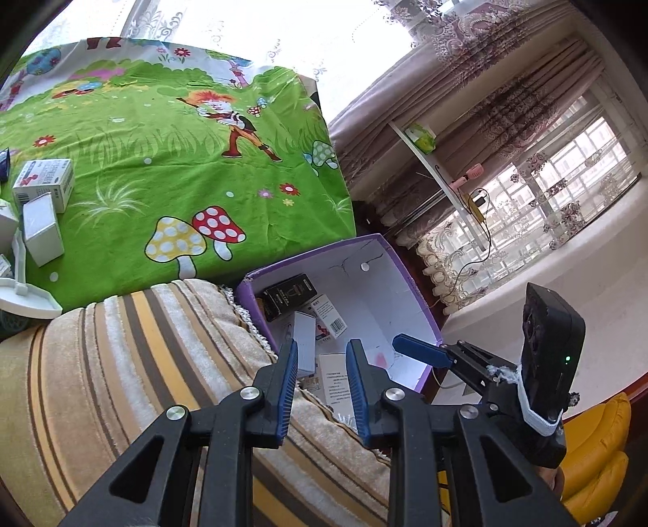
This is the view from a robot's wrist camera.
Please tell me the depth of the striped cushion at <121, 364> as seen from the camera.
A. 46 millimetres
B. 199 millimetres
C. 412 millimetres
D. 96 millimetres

D

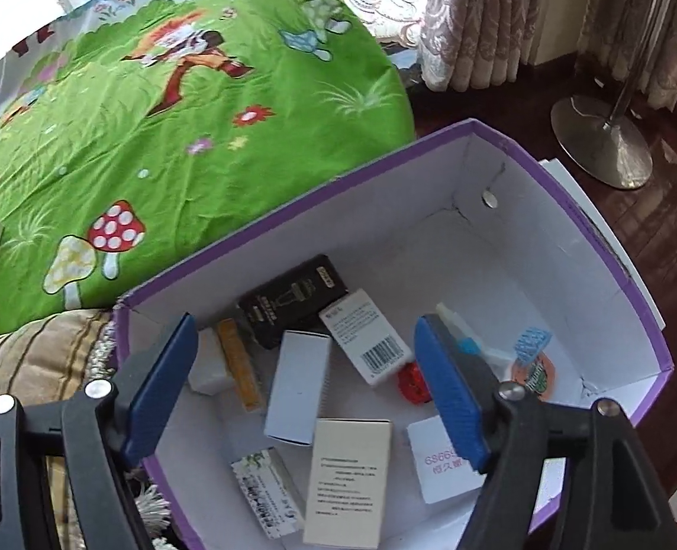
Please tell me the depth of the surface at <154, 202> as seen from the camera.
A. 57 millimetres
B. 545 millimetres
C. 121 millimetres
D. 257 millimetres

D

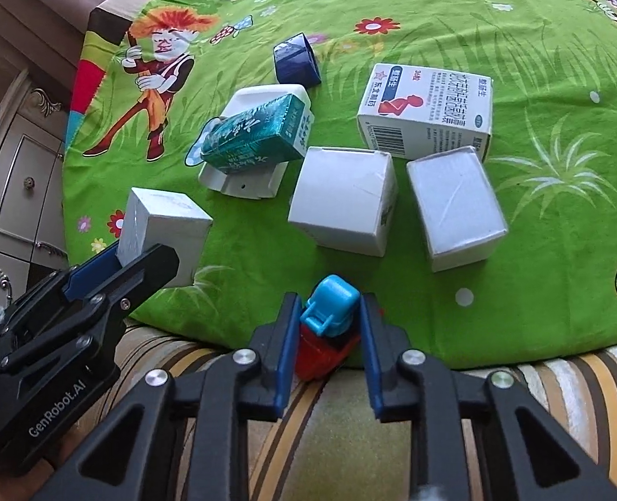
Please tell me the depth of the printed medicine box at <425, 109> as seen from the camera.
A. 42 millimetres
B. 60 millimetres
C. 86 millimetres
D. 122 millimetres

D

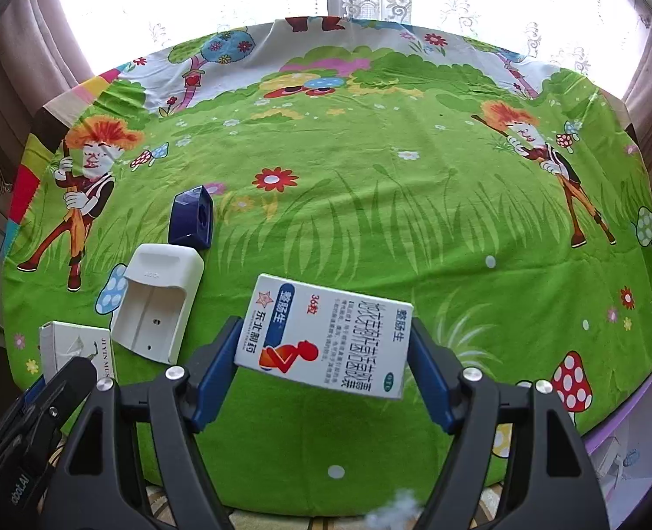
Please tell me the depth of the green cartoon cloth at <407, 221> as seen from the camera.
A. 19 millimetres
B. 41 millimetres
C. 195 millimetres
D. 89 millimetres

C

